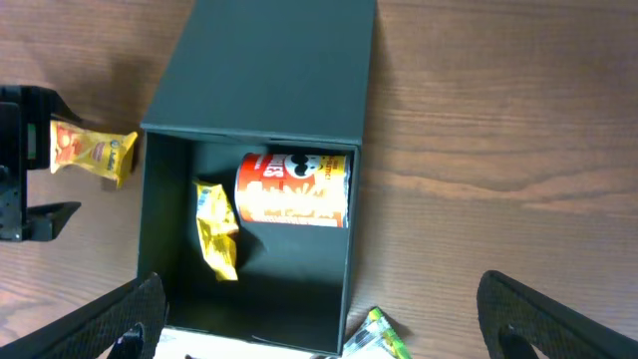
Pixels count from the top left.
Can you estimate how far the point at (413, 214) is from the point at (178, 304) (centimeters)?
About 26.5 cm.

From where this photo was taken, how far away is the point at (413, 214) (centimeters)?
About 33.7 cm.

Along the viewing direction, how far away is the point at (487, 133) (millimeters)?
About 325 mm.

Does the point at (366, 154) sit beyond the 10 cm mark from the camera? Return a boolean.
True

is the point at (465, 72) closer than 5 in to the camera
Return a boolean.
False

